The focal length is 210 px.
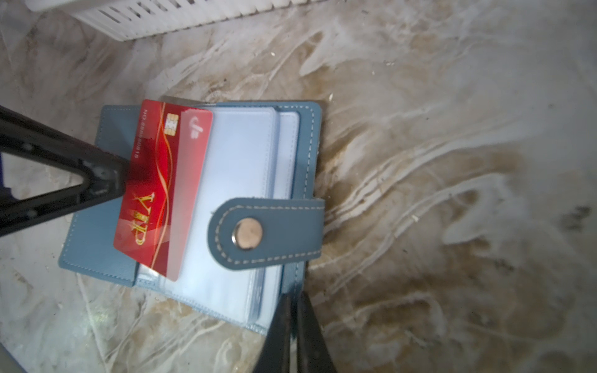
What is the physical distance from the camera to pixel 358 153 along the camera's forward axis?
0.307 ft

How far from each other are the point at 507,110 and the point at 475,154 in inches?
0.71

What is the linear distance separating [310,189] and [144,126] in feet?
0.342

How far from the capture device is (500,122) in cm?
7.8

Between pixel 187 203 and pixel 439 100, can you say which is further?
pixel 187 203

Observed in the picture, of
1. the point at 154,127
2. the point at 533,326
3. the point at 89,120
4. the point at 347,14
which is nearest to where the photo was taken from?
the point at 533,326

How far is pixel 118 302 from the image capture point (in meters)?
0.137

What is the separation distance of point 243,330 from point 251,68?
12.9 centimetres

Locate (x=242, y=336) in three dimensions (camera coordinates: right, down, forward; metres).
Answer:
(-0.026, 0.072, 0.106)

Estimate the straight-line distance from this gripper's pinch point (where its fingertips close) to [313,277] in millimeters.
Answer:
15

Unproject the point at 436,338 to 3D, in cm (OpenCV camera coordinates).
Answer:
(5.5, 5.5, 8.0)

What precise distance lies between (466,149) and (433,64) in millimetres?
35

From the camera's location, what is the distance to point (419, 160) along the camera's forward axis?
0.086 metres

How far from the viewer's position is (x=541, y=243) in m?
0.072

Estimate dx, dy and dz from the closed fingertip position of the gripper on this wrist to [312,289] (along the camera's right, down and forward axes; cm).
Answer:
(0.9, -0.5, 0.2)

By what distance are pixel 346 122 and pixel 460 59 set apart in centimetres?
4.8

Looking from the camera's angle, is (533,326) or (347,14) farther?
(347,14)

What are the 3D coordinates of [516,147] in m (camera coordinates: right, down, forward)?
(0.080, -0.013, 0.076)

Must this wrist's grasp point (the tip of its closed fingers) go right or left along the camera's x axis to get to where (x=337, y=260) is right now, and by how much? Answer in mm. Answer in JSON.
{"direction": "right", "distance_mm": 21}

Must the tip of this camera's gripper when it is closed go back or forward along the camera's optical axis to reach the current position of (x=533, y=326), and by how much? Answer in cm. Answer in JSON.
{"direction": "back", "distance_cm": 2.3}

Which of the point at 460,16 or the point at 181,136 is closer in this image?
the point at 460,16

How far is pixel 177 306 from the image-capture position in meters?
0.121

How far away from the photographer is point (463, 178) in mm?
80

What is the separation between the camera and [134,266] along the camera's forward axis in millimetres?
119

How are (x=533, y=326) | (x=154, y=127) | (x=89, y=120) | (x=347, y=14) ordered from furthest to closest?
(x=89, y=120)
(x=154, y=127)
(x=347, y=14)
(x=533, y=326)

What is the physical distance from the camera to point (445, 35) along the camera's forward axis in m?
0.085

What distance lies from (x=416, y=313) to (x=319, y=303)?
3.9cm
